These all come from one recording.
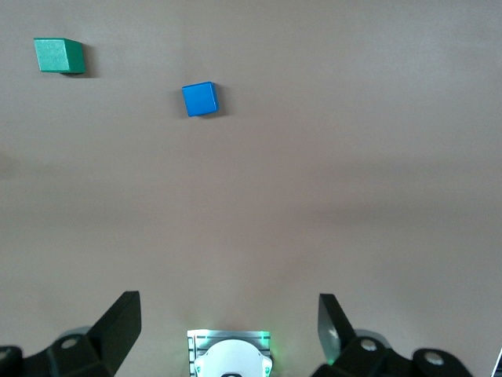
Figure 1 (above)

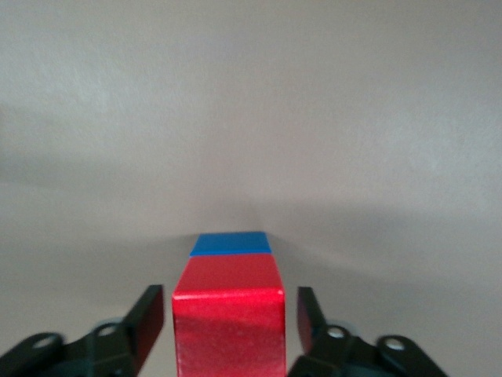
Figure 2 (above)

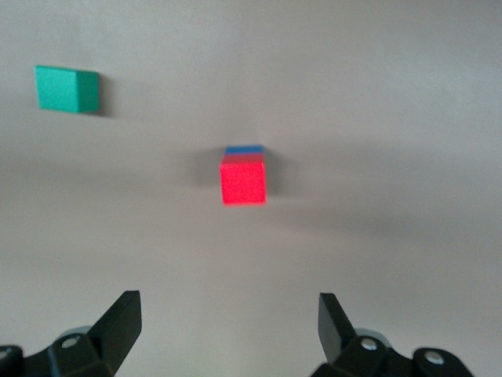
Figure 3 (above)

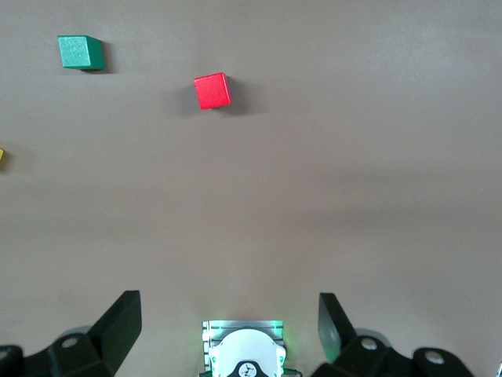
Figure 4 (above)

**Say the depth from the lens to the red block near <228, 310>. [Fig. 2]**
approx. 0.129 m

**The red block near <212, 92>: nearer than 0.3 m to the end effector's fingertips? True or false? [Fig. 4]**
false

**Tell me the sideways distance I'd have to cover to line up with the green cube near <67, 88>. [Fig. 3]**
left: 0.202 m

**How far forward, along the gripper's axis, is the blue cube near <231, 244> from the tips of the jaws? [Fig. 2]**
approx. 0.031 m

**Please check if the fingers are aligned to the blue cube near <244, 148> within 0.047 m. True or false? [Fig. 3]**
false

